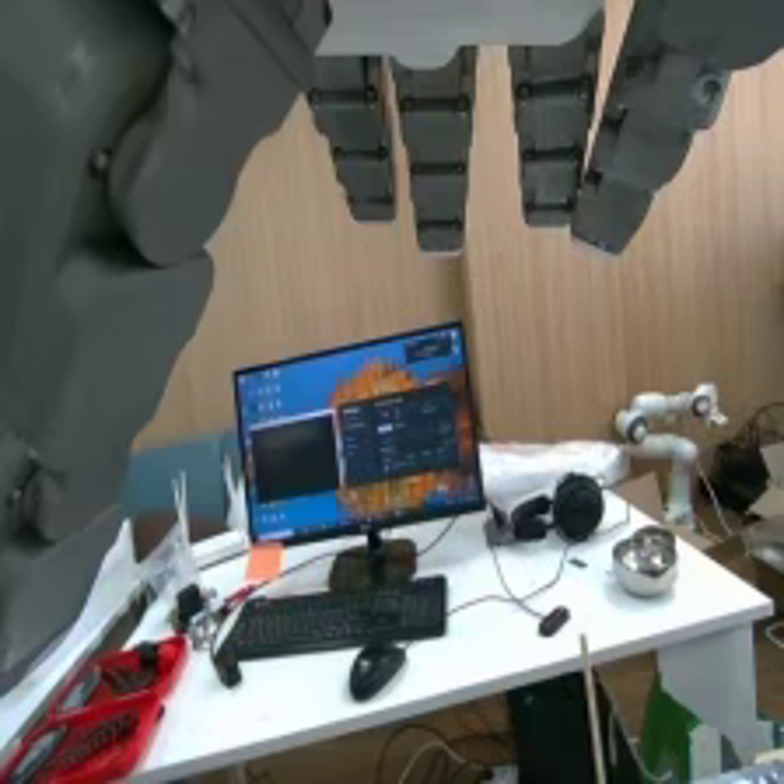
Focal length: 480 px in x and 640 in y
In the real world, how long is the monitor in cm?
53.4

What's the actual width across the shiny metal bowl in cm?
10.7

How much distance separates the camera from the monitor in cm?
110.0

